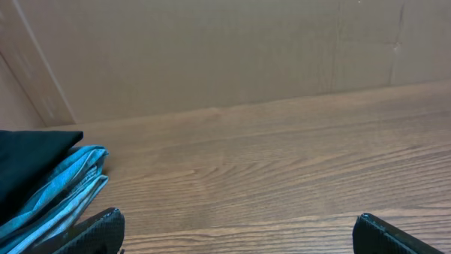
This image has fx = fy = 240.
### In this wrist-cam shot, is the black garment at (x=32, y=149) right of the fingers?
no

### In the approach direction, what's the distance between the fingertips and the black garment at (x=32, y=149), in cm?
Around 21.1 centimetres to go.

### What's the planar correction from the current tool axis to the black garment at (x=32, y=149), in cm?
You'd move 27.9 centimetres to the left and 8.7 centimetres down.

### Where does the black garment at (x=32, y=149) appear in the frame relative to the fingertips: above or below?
In the frame, the black garment at (x=32, y=149) is above the fingertips.

